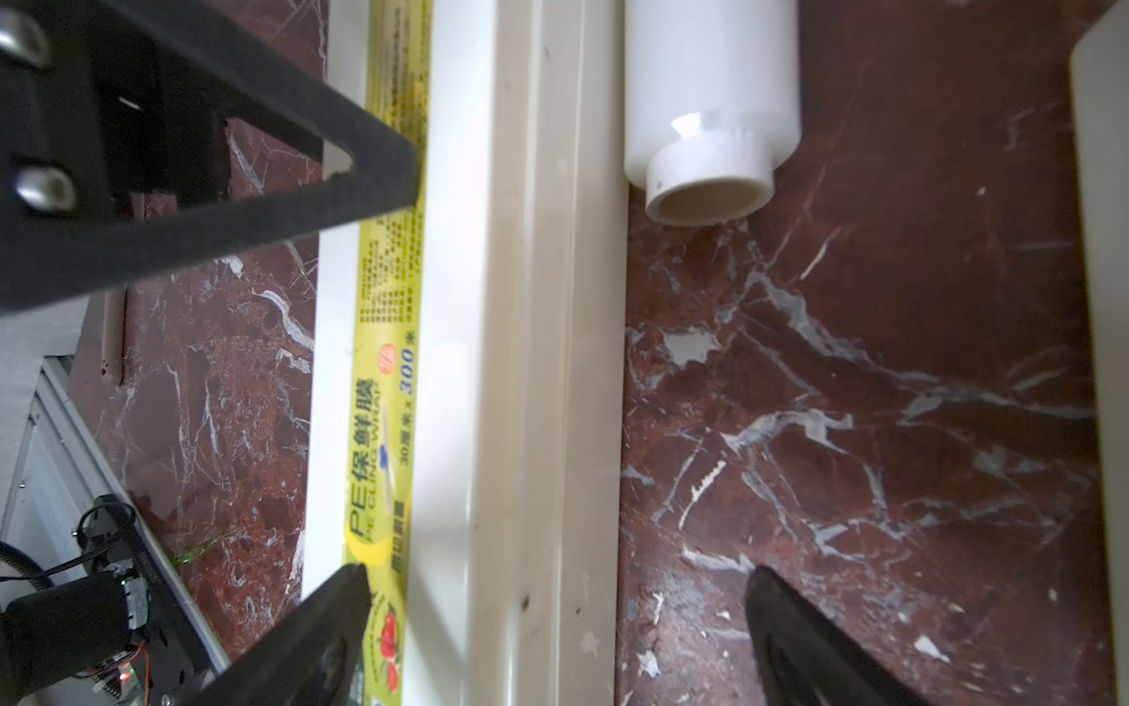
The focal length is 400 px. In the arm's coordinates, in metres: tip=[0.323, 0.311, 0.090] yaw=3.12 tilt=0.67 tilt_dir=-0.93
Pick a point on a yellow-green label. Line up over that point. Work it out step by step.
Yellow-green label: at (386, 344)
Spot straight below the gripper: (638, 493)
Offset right in the picture ≈ -0.048 m
Offset up in the picture ≈ 0.053 m
Picture right, in the arm's axes = (cos(yaw), sin(yaw)) = (cos(3.12), sin(3.12)) = (-1.000, 0.022)
Picture up, in the arm's axes = (-sin(yaw), cos(yaw)) = (-0.022, -1.000)
Move = offset right × picture right + offset up × picture up = -0.048 × (-1.000, 0.022) + 0.053 × (-0.022, -1.000) = (0.047, -0.054) m
Goal = tip + move = (0.323, 0.311) + (0.047, -0.054) = (0.370, 0.257) m
Length of the move = √(0.047² + (-0.054)²) = 0.072 m
Lined up before moving (within 0.02 m)? 0.072 ≥ 0.02, so no
